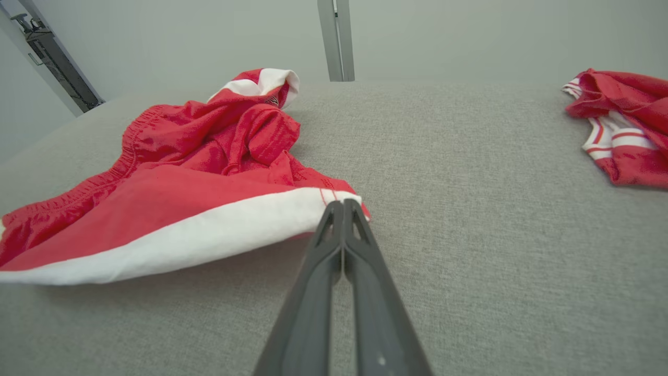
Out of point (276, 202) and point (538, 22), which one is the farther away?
Point (538, 22)

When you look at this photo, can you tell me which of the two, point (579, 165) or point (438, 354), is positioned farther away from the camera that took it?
Point (579, 165)

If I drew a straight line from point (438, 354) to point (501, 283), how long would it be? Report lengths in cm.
Approximately 5.6 centimetres

